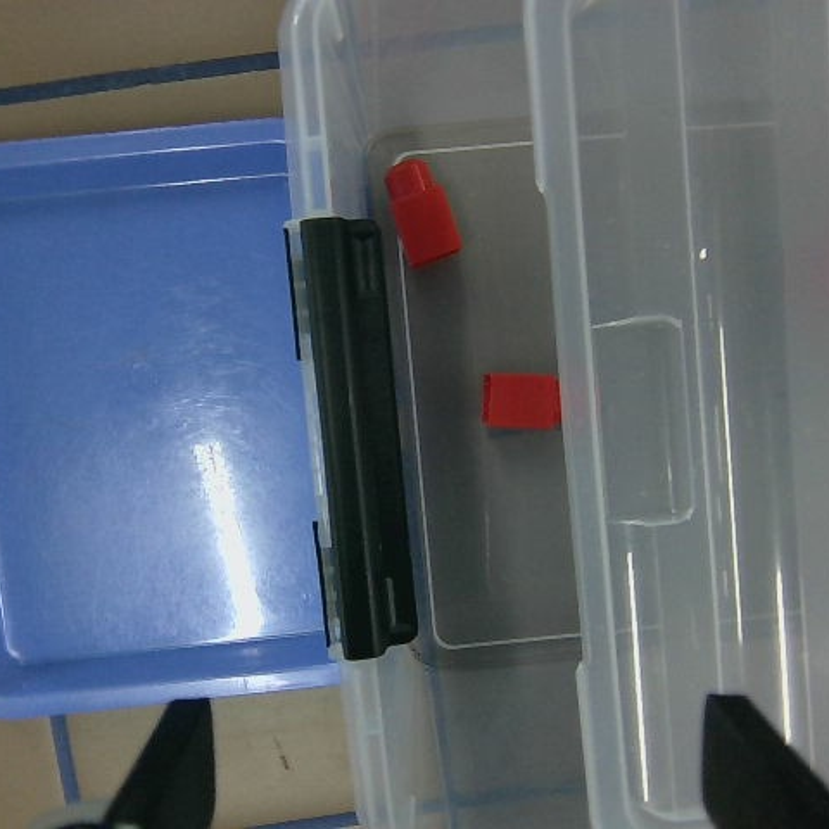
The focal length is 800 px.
Input: How far away does the red block @ (x=520, y=401) sit from the point where this was shot?
A. 455 millimeters B. 767 millimeters C. 160 millimeters D. 270 millimeters
Output: A.
Input: I'm aiming for the red block @ (x=520, y=401): left or right from here?
A. left B. right
Output: B.
